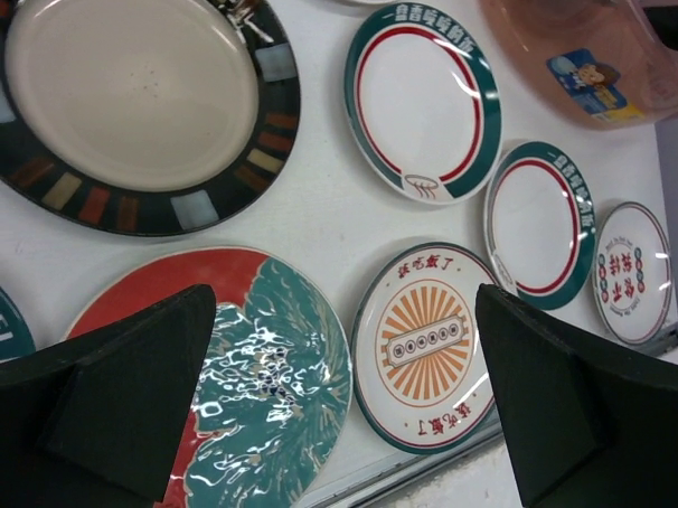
Query: Exercise: find the lateral displacement from the fingertips to the bin at (x=570, y=39).
Result: 22.0 centimetres to the right
Query: From the wrist camera, does the dark-rimmed plate at (x=129, y=94) show up left or right of the gripper?
Result: left
Query: How far past the fingertips, in the pointing direction, is the bin at (x=570, y=39)?
Result: 36.2 centimetres
Query: The dark-rimmed plate at (x=129, y=94) — depth?
Result: 30.7 centimetres
